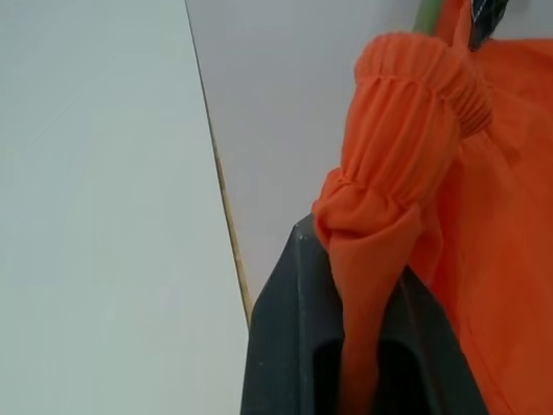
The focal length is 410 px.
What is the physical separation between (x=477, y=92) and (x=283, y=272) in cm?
4.4

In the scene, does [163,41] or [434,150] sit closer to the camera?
[434,150]

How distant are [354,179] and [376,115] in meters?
0.01

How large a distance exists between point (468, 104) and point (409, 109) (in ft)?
0.04

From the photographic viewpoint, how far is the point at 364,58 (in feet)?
0.24

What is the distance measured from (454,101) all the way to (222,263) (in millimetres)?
298

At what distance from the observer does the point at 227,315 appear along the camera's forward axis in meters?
0.33

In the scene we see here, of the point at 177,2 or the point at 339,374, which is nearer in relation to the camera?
the point at 339,374

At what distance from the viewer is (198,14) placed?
0.45m

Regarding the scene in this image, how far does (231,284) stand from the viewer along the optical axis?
0.34 m

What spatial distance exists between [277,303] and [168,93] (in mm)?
411

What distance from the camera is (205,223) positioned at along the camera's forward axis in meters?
0.37

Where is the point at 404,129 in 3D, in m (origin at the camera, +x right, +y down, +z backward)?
(0.019, -0.012, -0.063)

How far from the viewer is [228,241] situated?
1.152 feet

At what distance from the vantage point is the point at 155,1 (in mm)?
493

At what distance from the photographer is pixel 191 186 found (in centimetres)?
38.8

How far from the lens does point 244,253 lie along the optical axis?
0.34m

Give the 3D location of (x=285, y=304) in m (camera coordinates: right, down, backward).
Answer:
(0.002, 0.015, -0.065)

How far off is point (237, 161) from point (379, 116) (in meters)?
0.31

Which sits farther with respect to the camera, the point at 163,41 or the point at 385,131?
the point at 163,41

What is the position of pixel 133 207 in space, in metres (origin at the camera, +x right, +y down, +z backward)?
(-0.140, 0.000, -0.414)
